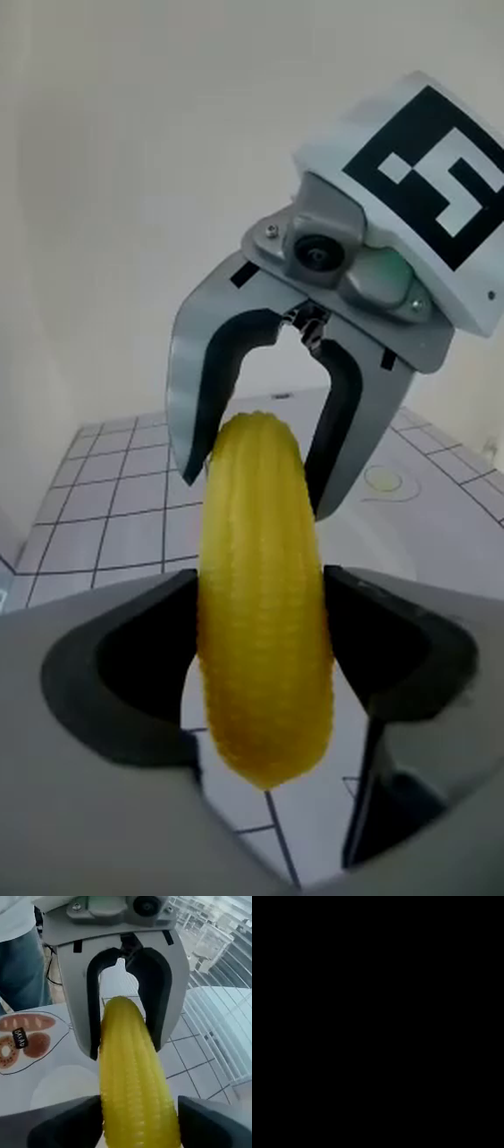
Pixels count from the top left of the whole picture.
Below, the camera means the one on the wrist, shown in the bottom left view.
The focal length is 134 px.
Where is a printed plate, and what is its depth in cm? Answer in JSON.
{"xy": [19, 1041], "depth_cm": 19.0}
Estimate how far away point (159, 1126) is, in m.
0.07
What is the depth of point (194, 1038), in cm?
30.4
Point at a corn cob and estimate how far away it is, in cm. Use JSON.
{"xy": [133, 1083], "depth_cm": 8.6}
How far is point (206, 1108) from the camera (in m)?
0.07
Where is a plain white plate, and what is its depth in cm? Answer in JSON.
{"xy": [61, 1085], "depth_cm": 17.8}
